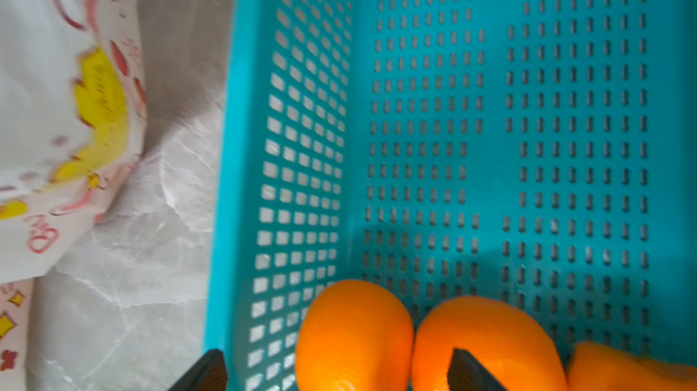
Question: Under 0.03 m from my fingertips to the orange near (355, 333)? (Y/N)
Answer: N

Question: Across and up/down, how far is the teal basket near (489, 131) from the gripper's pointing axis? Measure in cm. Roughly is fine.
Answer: Shift 10 cm right and 4 cm up.

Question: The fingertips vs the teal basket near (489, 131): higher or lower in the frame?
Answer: The fingertips are lower in the frame.

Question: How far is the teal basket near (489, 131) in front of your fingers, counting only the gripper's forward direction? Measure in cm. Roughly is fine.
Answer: 13 cm from the fingertips.

